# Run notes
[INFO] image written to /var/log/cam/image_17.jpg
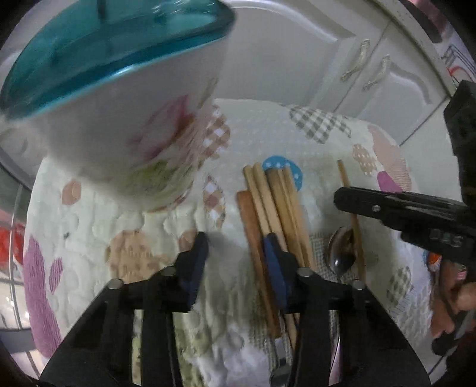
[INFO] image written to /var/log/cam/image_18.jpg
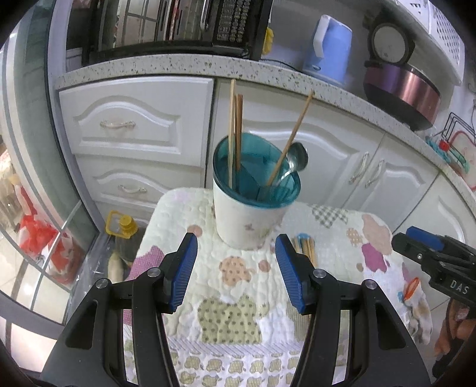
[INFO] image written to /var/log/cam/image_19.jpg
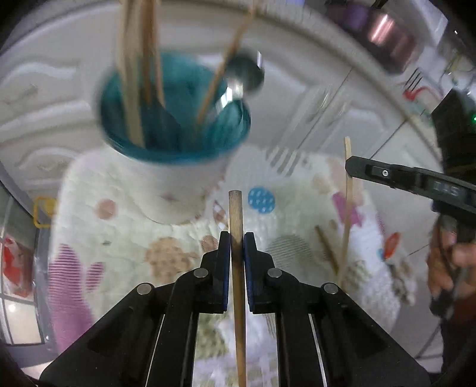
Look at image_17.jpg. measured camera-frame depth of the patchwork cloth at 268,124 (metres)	0.181
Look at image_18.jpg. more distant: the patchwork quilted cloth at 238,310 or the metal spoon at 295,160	metal spoon
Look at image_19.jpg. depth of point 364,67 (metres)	0.247
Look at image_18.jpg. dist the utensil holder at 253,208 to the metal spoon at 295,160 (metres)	0.097
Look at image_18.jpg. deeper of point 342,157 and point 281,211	point 342,157
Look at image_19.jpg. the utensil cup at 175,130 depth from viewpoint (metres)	0.160
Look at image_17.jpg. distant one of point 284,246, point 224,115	point 224,115
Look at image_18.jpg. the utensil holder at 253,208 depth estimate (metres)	0.202
